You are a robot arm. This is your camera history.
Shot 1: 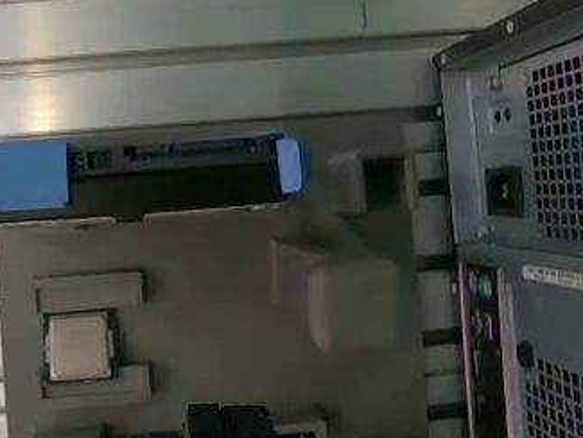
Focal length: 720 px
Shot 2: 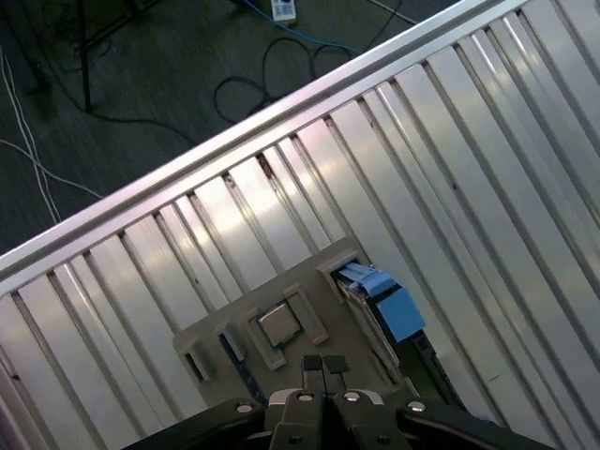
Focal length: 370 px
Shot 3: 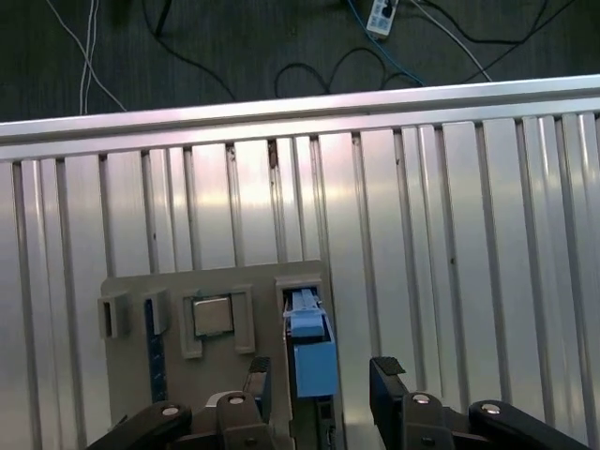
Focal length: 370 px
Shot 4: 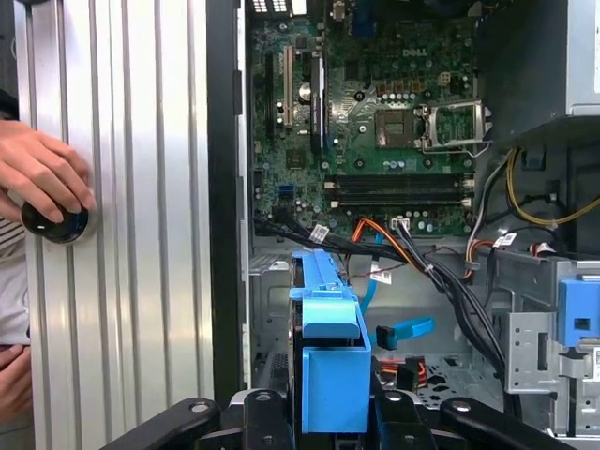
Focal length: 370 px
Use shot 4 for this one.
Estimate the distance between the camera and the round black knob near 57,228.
15.9 inches
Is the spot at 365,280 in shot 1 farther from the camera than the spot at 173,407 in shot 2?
no
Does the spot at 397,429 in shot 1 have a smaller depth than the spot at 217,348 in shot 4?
no
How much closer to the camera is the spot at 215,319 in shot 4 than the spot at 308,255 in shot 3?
3.2 inches
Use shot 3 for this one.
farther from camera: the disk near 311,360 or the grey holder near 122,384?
the grey holder
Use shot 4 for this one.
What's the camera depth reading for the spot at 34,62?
17.7 inches
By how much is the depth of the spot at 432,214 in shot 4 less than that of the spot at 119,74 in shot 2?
31.8 inches
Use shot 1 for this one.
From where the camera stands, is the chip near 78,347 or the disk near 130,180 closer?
the disk
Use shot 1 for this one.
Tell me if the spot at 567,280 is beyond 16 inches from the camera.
no
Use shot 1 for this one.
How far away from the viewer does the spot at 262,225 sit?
14.8 inches
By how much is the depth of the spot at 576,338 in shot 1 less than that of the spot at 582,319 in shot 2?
3.8 inches
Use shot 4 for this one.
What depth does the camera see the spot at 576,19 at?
10.4 inches
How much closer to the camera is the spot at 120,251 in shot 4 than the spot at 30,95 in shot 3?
29.2 inches
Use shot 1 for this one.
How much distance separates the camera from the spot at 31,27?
14.1 inches
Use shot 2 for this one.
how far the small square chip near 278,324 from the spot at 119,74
46.9 inches
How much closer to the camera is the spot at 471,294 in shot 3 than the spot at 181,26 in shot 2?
34.3 inches
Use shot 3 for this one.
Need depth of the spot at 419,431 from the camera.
3.7 inches
